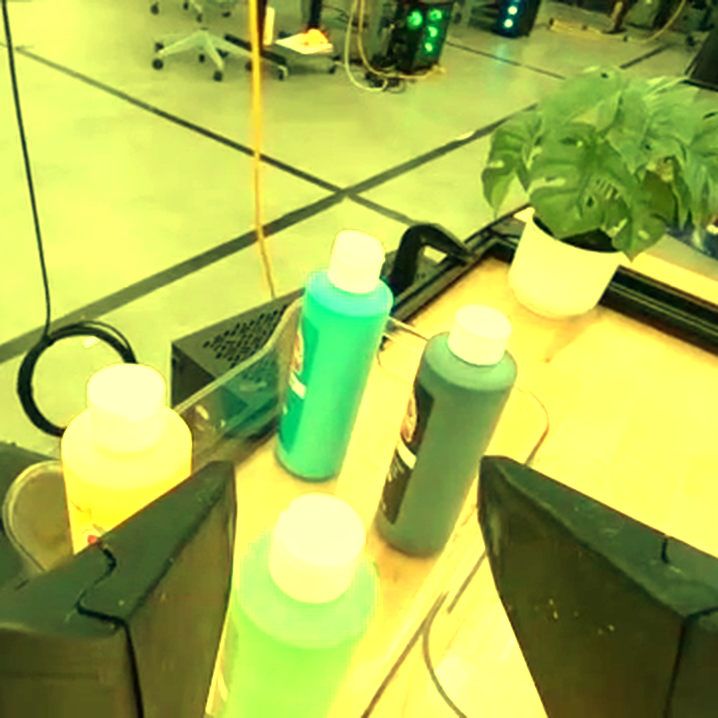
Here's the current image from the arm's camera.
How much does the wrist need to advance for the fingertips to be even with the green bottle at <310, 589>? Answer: 6 cm
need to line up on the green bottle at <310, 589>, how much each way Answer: Left: 0 cm, then down: 8 cm
